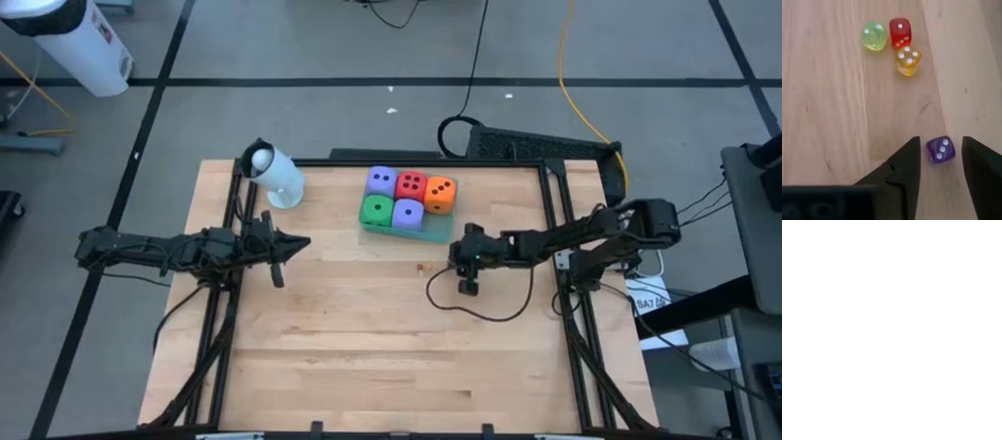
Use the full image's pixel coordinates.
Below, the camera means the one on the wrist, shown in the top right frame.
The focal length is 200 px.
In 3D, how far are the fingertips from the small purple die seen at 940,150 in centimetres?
I estimate 0.7 cm.
